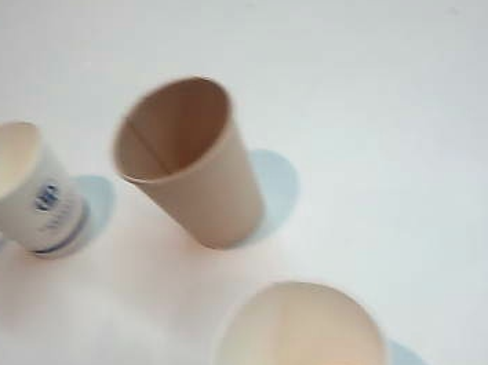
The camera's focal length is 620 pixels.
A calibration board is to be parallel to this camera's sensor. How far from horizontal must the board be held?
42 deg

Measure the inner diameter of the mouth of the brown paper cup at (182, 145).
68 millimetres

